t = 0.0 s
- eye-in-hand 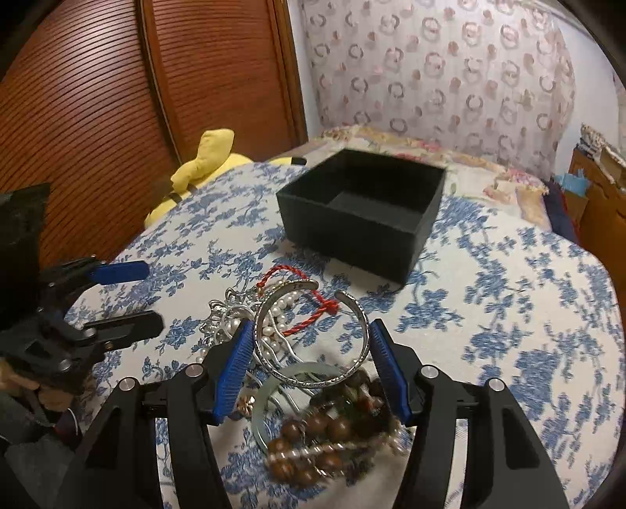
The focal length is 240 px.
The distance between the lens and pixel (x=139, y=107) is 21.4 in.
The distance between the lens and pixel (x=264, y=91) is 37.8 in.
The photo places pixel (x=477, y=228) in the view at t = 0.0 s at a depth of 8.8 in.
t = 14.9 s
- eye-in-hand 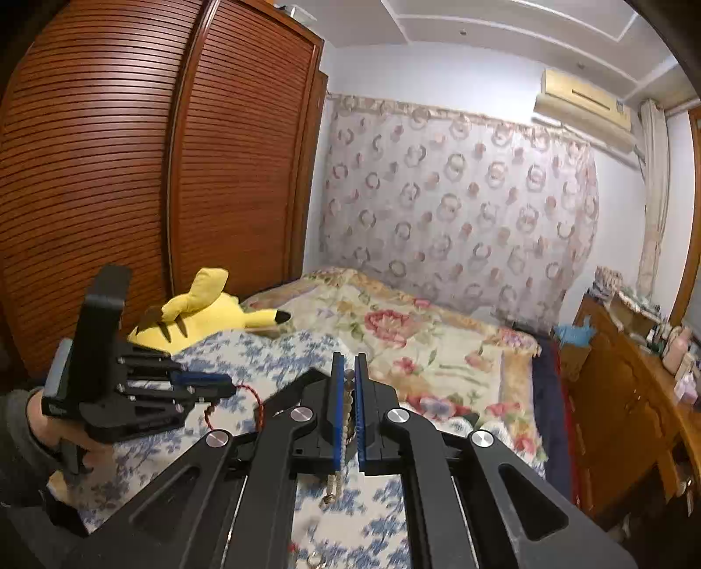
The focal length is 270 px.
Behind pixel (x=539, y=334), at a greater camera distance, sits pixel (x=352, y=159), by 15.5 in.
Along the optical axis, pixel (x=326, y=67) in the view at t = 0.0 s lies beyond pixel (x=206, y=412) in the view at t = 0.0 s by 61.3 in.
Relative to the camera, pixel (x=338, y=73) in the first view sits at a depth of 63.5 in.
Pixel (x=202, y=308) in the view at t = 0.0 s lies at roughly 7.9 in from the camera.
